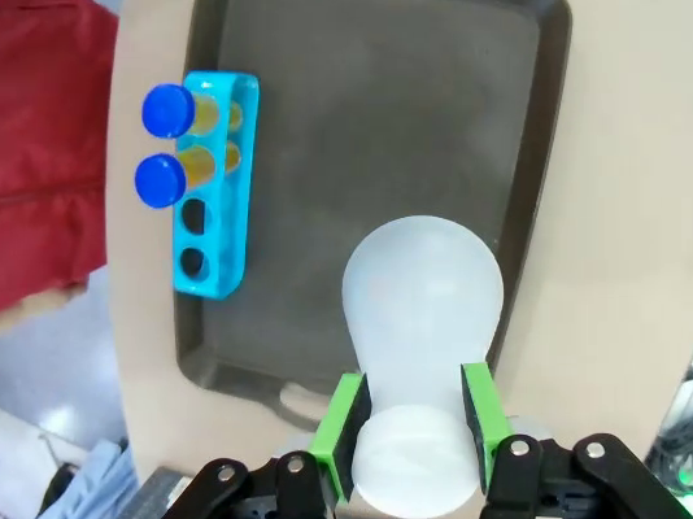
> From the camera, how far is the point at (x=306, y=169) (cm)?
Maybe 37.4 cm.
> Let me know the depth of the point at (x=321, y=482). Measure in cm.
About 9.9 cm.
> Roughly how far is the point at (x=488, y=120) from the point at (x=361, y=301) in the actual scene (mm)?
Estimated: 214 mm.
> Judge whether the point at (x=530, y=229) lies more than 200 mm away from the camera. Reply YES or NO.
YES
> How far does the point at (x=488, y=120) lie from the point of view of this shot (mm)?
Close to 341 mm.
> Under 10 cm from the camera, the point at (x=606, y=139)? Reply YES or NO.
NO
